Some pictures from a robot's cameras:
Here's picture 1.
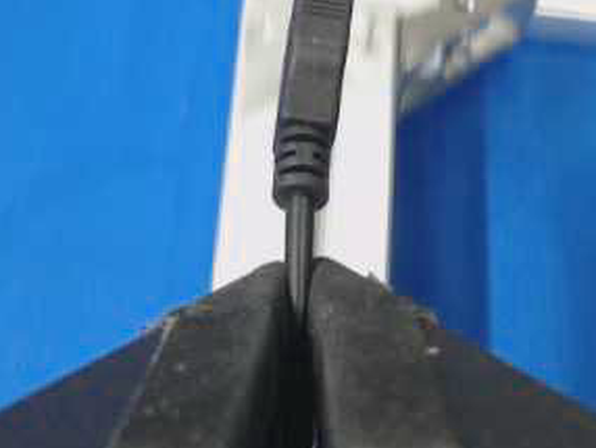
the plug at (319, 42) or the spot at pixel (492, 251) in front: The plug at (319, 42)
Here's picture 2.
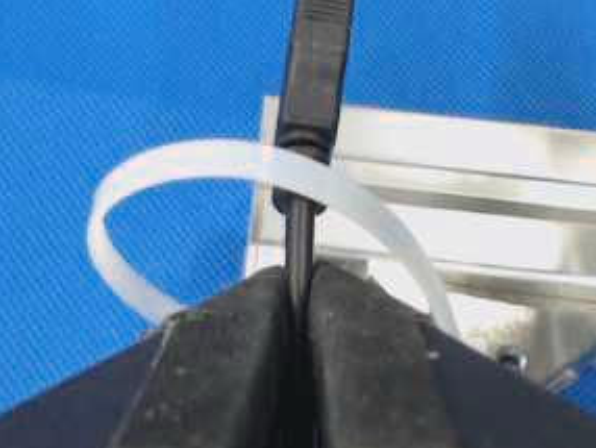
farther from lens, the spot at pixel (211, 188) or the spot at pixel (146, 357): The spot at pixel (211, 188)
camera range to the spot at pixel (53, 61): 25.1 centimeters
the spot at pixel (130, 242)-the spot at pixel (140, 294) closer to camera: The spot at pixel (140, 294)
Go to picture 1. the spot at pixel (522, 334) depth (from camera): 24.7 centimeters
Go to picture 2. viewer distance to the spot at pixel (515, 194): 20.8 centimeters
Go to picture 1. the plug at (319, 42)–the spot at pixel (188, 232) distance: 10.8 centimeters
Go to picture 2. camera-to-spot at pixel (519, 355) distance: 19.9 centimeters
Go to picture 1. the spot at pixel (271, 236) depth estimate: 22.0 centimeters
